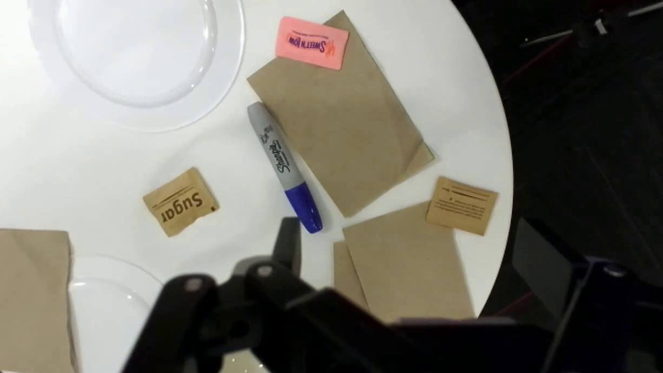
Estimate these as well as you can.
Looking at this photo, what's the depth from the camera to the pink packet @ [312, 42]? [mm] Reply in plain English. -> In this image, the depth of the pink packet @ [312, 42] is roughly 361mm.
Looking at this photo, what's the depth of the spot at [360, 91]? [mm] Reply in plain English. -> In this image, the depth of the spot at [360, 91] is roughly 374mm.
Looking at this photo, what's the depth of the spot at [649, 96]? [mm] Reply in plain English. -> In this image, the depth of the spot at [649, 96] is roughly 1128mm.
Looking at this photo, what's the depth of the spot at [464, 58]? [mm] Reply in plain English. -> In this image, the depth of the spot at [464, 58] is roughly 369mm.
